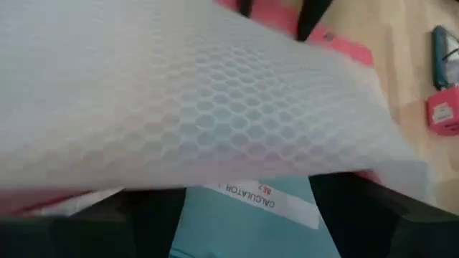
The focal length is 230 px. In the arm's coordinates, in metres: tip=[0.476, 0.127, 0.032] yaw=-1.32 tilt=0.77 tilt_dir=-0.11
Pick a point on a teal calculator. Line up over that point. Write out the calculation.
Teal calculator: pixel (247, 208)
Where the gripper would land: (223, 179)
Error right in the picture ~ 0.015 m
Error up in the picture ~ -0.016 m
Picture right, in the arm's axes = (cos(yaw), sin(yaw)) = (cos(-1.32), sin(-1.32)) = (0.248, -0.969)
Picture up, in the arm's axes = (-sin(yaw), cos(yaw)) = (0.969, 0.248)
Move = error right * picture right + error up * picture up = 0.015 * (0.248, -0.969) + (-0.016) * (0.969, 0.248) = (-0.012, -0.019) m
Target = tip + move = (0.476, 0.127) + (-0.012, -0.019) = (0.464, 0.108) m
Length of the move = sqrt((-0.012)**2 + (-0.019)**2) = 0.022 m
Lined up before moving (within 0.02 m)? 0.022 >= 0.02, so no
